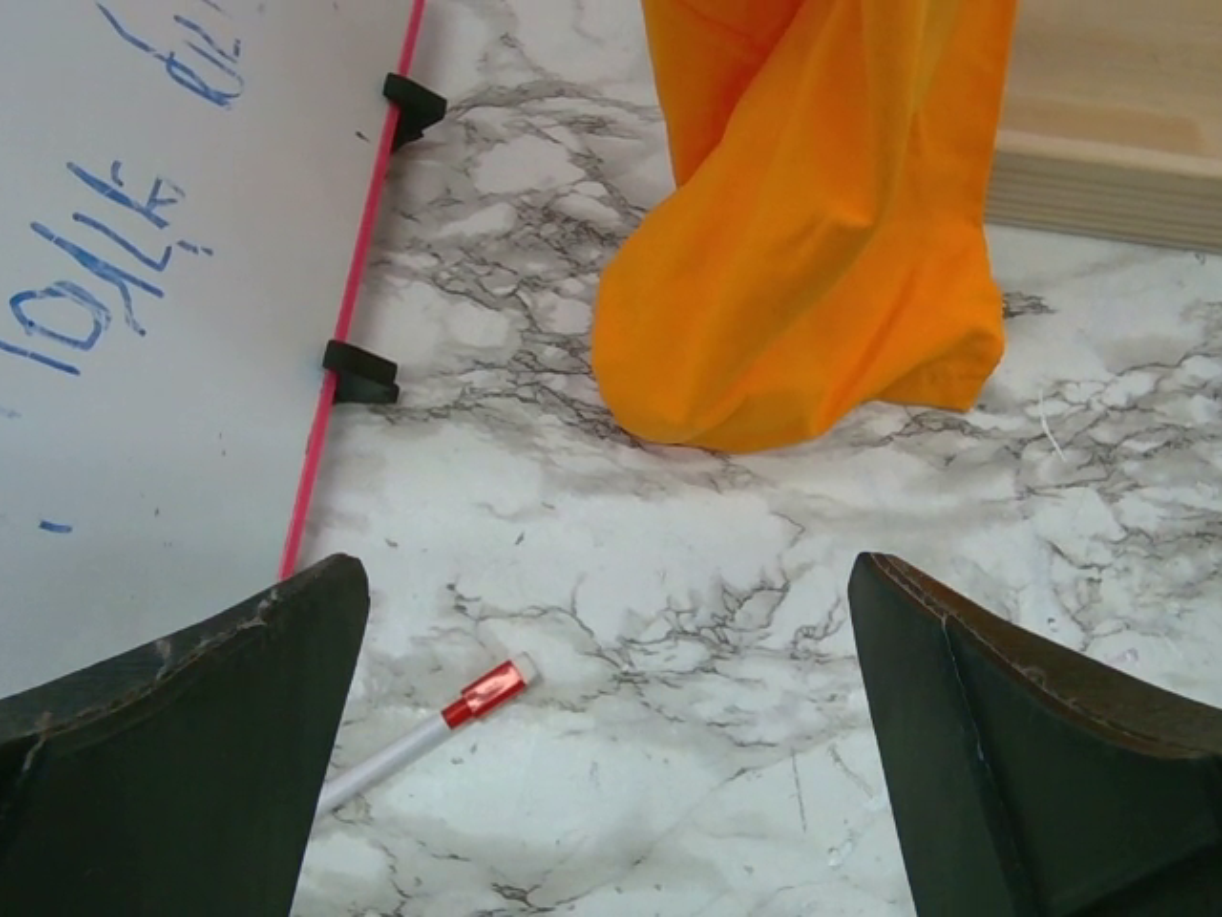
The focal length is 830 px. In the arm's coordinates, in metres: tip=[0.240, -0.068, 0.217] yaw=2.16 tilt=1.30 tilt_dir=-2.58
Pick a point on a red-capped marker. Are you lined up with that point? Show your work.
Red-capped marker: pixel (512, 673)
Going straight down, the gripper lands at: (588, 724)
Gap right in the image ≈ -0.031 m
Gap up in the image ≈ 0.018 m
Image right, in the arm's axes = (cos(yaw), sin(yaw)) = (cos(2.16), sin(2.16)) = (-0.556, 0.831)
Image up, in the arm's axes = (-sin(yaw), cos(yaw)) = (-0.831, -0.556)
Move = gap right · image right + gap up · image up = -0.031 · (-0.556, 0.831) + 0.018 · (-0.831, -0.556) = (0.002, -0.036) m
Goal = tip + move = (0.240, -0.068) + (0.002, -0.036) = (0.242, -0.104) m
Length of the move = √(0.002² + (-0.036)²) = 0.036 m
Lined up (within 0.02 m)? 0.036 ≥ 0.02, so no
